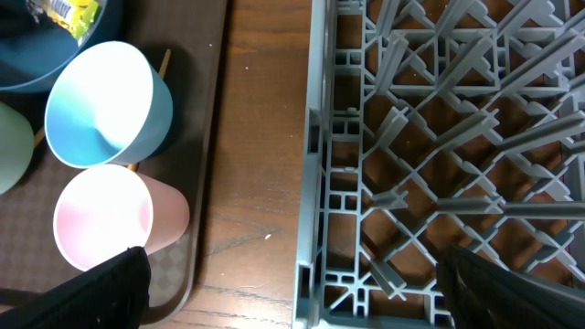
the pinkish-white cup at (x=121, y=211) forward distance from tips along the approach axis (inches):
5.7
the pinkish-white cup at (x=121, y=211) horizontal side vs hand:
left
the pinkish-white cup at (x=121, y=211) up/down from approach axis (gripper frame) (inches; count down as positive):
3.0
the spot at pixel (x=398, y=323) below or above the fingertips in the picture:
below
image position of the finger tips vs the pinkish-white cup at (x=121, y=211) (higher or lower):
lower
